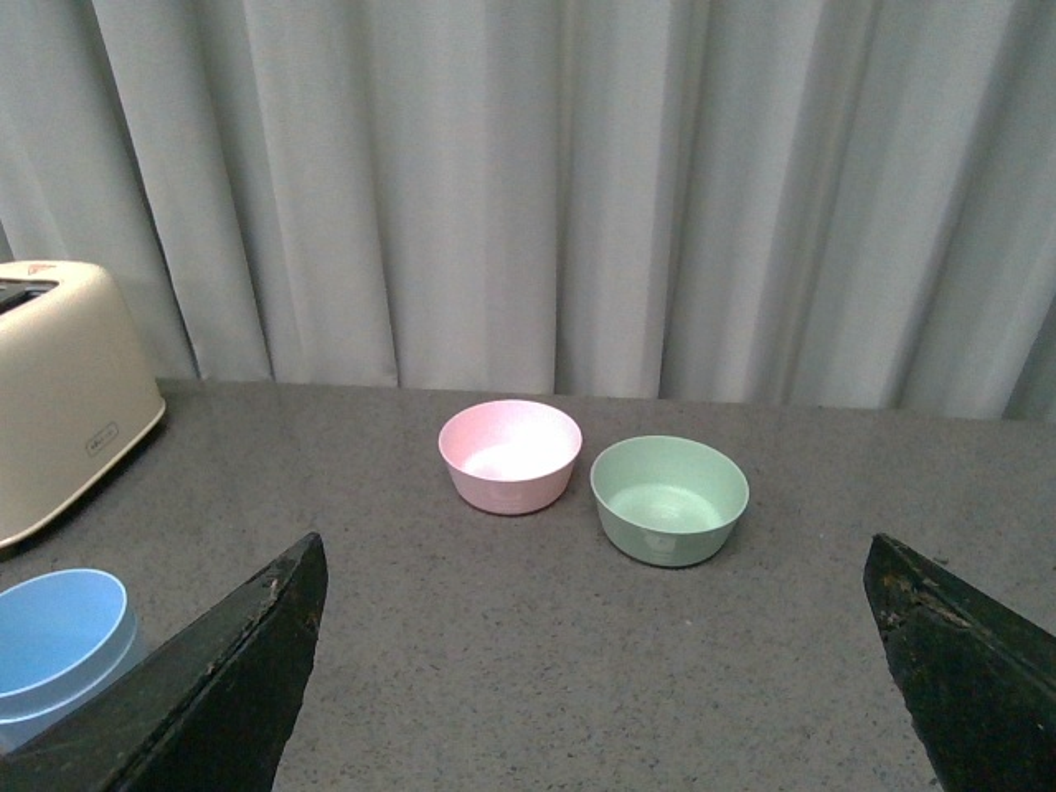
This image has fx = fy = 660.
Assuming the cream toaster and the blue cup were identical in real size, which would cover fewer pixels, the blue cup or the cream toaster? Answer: the cream toaster
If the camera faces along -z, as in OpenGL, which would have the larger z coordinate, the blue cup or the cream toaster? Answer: the blue cup
